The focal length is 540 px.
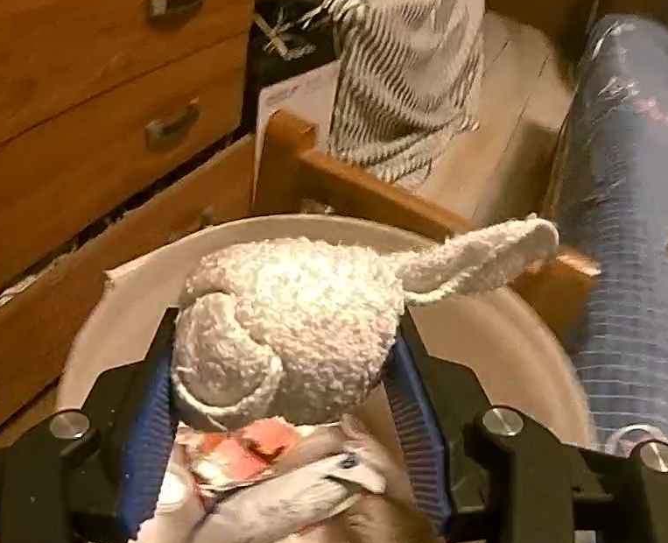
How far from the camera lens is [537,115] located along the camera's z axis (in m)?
1.66

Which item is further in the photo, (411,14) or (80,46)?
(411,14)

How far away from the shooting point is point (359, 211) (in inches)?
14.22

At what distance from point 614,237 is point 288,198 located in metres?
0.27

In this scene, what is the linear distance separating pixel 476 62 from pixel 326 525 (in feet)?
4.71

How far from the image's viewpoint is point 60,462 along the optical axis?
0.06 metres

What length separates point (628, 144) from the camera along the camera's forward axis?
532 mm

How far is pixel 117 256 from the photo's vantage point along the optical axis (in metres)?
0.70

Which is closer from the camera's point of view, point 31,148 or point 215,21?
point 31,148

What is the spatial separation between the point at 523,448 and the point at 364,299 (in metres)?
0.04

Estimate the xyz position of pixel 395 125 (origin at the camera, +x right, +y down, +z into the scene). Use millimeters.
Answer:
(144, -332, 1202)

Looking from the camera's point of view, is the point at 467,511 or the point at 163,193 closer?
the point at 467,511

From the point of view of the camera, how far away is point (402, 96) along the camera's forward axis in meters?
1.16

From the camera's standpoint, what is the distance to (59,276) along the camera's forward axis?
60.2 cm

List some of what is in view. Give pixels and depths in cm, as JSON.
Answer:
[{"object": "round white bin", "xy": [528, 369], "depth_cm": 26.7}, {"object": "balled white terry sock", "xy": [290, 331], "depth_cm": 9.4}]

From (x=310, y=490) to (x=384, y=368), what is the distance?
0.22 m

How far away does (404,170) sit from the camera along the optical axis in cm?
123.2

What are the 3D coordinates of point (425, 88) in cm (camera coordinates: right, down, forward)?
(22.6, -43.3, 122.3)
